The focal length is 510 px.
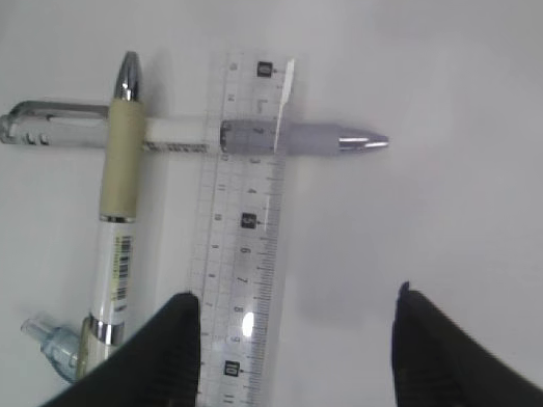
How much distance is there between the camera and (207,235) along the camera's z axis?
181mm

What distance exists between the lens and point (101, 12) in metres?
0.185

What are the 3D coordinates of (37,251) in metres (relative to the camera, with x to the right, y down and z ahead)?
(-0.087, 0.018, 0.194)

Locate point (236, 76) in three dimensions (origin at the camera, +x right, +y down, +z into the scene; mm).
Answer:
(-12, -43, 174)

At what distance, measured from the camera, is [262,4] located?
0.175m

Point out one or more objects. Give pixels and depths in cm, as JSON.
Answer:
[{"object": "beige pen", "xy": [117, 201], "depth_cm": 16.7}, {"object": "grey pen", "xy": [178, 135], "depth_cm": 17.4}]

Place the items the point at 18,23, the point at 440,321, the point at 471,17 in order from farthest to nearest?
1. the point at 18,23
2. the point at 471,17
3. the point at 440,321

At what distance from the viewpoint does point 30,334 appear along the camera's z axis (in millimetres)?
194

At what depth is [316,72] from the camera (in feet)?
0.567

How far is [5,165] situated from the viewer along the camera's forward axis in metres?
0.195

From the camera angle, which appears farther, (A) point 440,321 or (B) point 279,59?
(B) point 279,59

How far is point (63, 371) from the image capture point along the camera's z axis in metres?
0.188

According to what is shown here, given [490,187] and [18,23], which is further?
[18,23]

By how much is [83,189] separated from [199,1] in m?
0.079

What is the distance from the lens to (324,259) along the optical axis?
0.575 ft

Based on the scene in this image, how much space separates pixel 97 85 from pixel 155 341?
12.2 cm

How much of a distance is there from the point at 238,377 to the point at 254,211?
5.7 centimetres

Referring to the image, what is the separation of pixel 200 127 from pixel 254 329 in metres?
0.071
